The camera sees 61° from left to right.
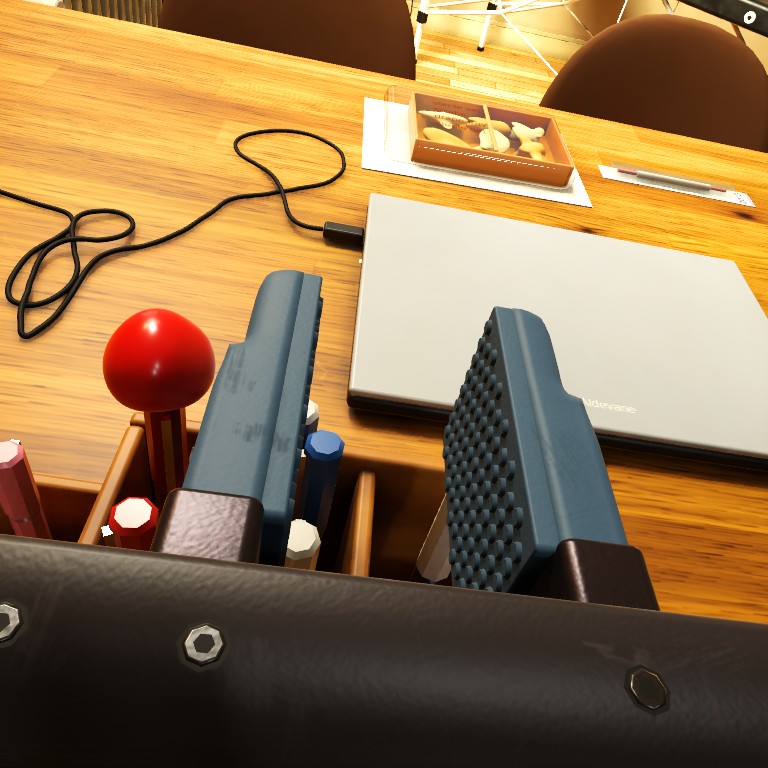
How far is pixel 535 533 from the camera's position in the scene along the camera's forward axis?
0.085 m

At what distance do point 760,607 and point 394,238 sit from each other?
317 millimetres

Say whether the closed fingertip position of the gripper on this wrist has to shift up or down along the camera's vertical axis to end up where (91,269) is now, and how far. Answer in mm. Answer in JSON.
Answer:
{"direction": "up", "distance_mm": 69}

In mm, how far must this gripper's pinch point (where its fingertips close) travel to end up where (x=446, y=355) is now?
263

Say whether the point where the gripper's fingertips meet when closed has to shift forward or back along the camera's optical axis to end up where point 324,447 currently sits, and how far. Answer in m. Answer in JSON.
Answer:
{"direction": "forward", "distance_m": 0.041}

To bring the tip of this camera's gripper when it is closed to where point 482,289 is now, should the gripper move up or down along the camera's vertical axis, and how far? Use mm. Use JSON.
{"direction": "up", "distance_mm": 61}

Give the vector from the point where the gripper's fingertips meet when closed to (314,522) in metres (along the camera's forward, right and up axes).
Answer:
(0.061, -0.022, -0.045)

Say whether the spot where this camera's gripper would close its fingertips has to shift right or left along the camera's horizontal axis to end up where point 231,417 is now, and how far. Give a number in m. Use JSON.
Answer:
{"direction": "left", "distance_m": 0.022}

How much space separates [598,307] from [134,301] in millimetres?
309

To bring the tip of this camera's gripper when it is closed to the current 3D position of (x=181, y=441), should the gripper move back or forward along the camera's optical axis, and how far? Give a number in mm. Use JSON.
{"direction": "forward", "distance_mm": 55}

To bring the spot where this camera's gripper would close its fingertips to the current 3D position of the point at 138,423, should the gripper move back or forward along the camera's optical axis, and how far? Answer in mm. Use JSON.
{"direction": "forward", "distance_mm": 80}

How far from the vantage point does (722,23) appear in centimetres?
317.5

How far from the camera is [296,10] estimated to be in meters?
1.080

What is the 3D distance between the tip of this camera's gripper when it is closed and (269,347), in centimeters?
3.7

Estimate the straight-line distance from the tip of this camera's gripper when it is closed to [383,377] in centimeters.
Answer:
23.7

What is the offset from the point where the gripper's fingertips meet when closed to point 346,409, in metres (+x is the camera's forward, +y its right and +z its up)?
(0.242, -0.023, -0.019)

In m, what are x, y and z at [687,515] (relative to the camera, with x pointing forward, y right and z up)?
(0.365, 0.170, -0.074)

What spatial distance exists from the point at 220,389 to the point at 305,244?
40.1 cm

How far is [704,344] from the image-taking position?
0.449 metres

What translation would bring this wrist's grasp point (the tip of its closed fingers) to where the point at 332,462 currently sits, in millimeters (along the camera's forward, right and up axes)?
(41, -15, -25)
